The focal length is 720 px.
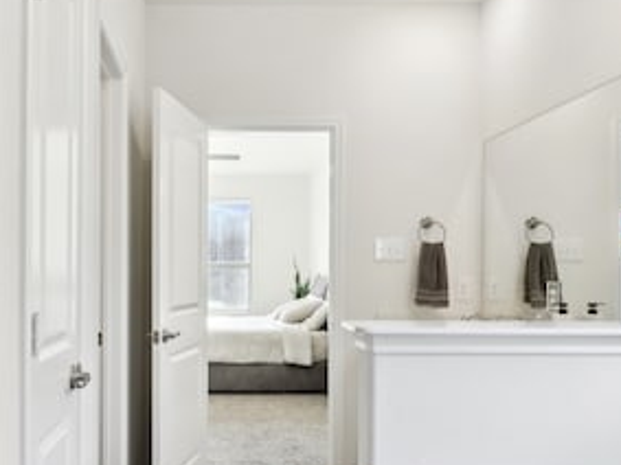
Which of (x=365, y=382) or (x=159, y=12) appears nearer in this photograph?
(x=365, y=382)

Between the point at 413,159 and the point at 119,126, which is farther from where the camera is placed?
the point at 413,159

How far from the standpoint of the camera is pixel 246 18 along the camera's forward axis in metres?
4.08

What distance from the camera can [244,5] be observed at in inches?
160

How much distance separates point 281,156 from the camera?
27.2ft

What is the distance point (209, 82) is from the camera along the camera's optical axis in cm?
402

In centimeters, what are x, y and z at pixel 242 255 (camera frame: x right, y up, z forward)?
(-91, -31, 939)

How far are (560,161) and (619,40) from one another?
1.80ft

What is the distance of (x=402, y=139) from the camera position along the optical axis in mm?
4202

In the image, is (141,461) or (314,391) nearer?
(141,461)

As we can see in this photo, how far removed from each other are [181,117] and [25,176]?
2.09 m

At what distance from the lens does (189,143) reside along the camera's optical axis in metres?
3.52

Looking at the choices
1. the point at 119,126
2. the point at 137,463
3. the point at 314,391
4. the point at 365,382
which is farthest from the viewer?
the point at 314,391

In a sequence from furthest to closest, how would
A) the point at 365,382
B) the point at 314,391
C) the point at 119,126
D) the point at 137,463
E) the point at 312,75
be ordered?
the point at 314,391
the point at 312,75
the point at 137,463
the point at 119,126
the point at 365,382

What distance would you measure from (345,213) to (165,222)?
124 centimetres

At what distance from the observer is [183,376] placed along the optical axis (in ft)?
10.9

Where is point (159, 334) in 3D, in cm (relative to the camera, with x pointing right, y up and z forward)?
(-65, -44, 302)

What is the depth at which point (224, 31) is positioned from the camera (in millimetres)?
4055

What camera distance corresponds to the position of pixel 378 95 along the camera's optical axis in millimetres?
4185

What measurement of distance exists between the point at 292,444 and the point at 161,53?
2581 millimetres

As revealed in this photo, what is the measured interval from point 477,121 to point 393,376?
2883 mm

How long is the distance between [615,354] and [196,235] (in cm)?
225

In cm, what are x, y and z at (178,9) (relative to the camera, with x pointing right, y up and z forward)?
(-74, 122, 403)
